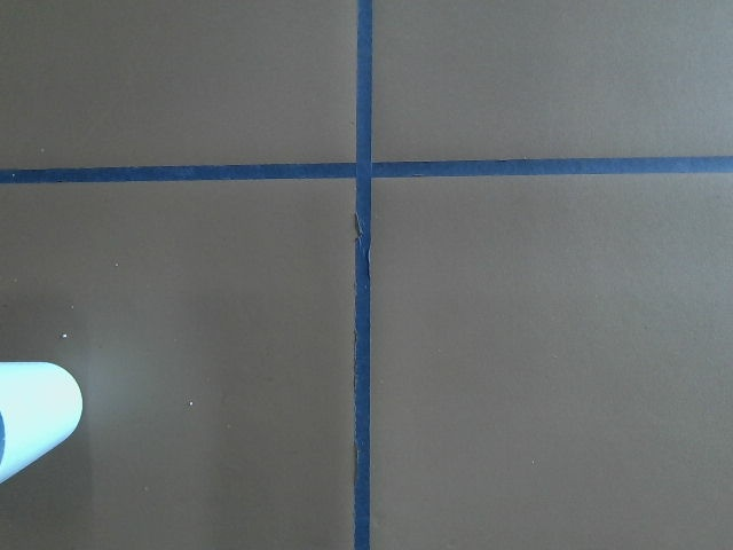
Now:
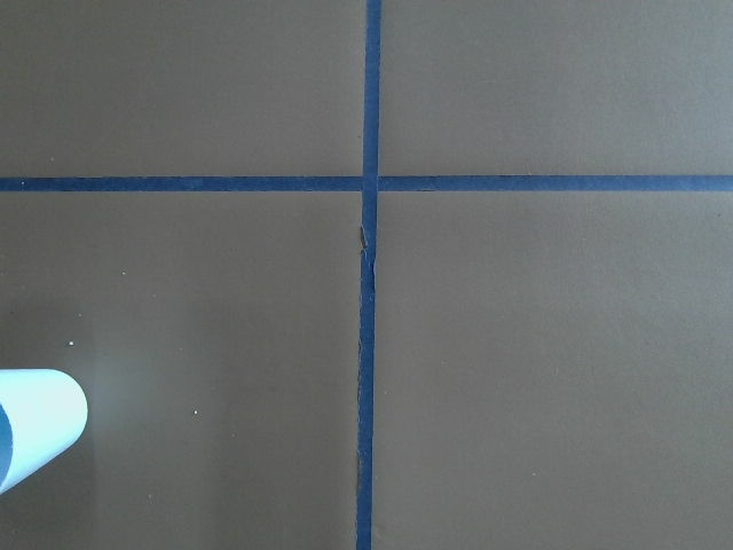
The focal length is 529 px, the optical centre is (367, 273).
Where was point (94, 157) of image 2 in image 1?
[84, 148]
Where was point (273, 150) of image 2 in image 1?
[265, 138]
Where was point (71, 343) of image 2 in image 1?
[65, 335]
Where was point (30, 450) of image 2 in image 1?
[23, 443]
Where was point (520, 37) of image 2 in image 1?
[514, 18]
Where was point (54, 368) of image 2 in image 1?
[47, 361]
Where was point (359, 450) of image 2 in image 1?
[356, 440]
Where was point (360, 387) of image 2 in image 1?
[356, 376]
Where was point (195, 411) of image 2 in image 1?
[190, 403]
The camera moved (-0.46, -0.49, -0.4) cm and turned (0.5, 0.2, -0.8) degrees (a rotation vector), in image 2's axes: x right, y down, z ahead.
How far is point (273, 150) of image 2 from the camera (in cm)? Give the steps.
Match in image 1: (265, 138)
Lens distortion: small
Without the rotation = (265, 138) rotated by (-0.5, -0.2, 0.8) degrees = (265, 141)
Parallax in y = 141 - 150 = -9 px, too small to triangulate
Estimated depth ≈ 35.9 cm
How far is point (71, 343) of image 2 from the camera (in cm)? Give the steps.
Match in image 1: (65, 335)
Lens distortion: small
Without the rotation = (65, 335) rotated by (-0.5, -0.2, 0.8) degrees = (61, 336)
Parallax in x = 61 - 71 = -10 px
Pixels from centre = 61 - 367 = -306 px
Depth = (focal length × move right - pixels from centre × move ahead) / parallax = (529 × (-0.46) - (-306) × (-0.4)) / (-10) = (-243.34 - 122.4) / (-10) = -365.74 / (-10) = 36.6 cm
